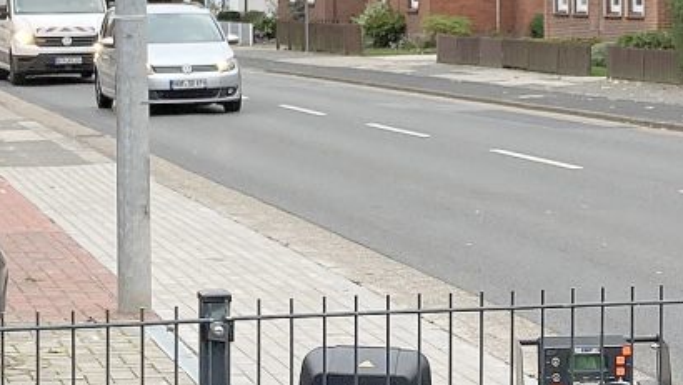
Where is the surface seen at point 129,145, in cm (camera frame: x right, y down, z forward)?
(-123, -27, 1264)

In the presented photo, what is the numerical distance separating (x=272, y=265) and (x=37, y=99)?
25.9m

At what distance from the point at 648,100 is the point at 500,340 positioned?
23129mm

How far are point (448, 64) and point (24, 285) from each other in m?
37.5

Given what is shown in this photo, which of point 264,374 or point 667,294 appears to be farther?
point 667,294

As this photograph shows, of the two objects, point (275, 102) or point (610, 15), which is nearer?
point (275, 102)

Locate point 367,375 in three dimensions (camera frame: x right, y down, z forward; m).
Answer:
(0.05, 0.35, 4.12)

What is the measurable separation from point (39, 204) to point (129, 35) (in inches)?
266

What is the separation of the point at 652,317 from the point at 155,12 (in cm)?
2307

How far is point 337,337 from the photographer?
34.3ft

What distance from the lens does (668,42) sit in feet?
140

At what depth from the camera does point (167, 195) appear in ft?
64.4

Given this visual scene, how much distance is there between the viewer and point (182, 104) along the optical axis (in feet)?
112

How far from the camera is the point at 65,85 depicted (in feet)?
148

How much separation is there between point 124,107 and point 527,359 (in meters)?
3.44

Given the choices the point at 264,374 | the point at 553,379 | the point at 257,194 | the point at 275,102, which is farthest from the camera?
the point at 275,102

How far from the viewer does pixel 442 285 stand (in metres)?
13.5

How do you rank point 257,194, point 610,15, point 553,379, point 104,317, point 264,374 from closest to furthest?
point 553,379 < point 264,374 < point 104,317 < point 257,194 < point 610,15

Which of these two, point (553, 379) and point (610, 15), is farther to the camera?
point (610, 15)

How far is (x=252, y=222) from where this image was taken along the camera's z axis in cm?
1739

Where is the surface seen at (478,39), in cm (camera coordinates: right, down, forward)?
(312, -348, 4882)

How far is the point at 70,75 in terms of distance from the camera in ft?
154
